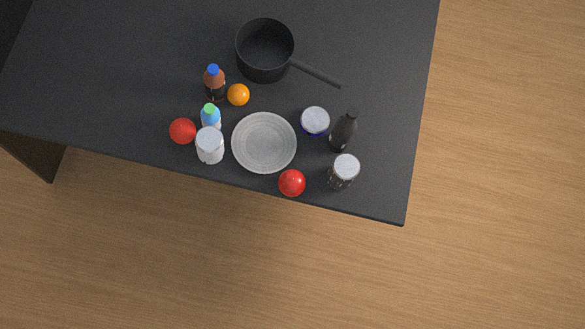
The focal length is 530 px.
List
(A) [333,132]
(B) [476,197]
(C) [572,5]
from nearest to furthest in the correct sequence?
(A) [333,132], (B) [476,197], (C) [572,5]

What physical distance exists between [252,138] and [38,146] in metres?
0.828

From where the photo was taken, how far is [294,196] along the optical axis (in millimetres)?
1428

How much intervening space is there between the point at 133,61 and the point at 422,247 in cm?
126.9

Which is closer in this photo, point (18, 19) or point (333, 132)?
point (333, 132)

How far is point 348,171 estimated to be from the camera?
138.5 cm

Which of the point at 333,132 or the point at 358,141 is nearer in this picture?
the point at 333,132

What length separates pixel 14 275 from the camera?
1906mm

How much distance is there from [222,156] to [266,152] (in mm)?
125

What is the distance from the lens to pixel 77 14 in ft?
5.151

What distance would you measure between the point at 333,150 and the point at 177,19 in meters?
0.616

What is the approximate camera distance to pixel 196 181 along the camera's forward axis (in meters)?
2.073

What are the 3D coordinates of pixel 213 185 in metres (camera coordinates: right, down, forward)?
(-0.309, 0.083, 2.074)

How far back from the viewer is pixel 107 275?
6.349 feet

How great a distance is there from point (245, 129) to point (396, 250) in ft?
2.921

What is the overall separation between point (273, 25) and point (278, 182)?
0.468m

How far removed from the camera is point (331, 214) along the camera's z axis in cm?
208.3

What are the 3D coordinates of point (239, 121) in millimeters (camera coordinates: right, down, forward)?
(-147, -120, 1491)

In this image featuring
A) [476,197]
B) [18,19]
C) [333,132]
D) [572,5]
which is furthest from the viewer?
[572,5]

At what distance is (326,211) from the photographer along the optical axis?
208.5 centimetres

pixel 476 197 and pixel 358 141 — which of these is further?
pixel 476 197

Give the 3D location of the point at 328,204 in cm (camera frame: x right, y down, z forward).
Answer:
(10.0, 11.1, 146.7)

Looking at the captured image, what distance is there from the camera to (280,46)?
5.240 ft
